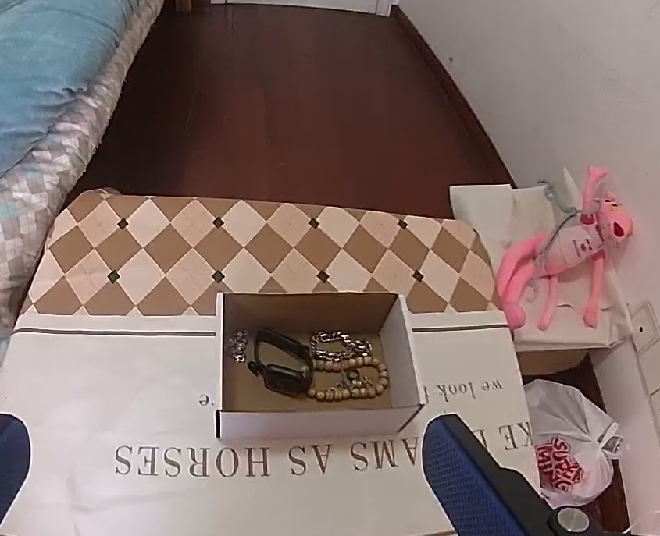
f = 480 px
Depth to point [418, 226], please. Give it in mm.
643 mm.
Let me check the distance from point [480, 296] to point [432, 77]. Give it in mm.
1599 mm.
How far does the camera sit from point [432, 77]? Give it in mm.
1923 mm.
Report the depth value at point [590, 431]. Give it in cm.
79.7 cm.
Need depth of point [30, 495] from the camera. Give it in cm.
33.5 cm.
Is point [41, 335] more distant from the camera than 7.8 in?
Yes.
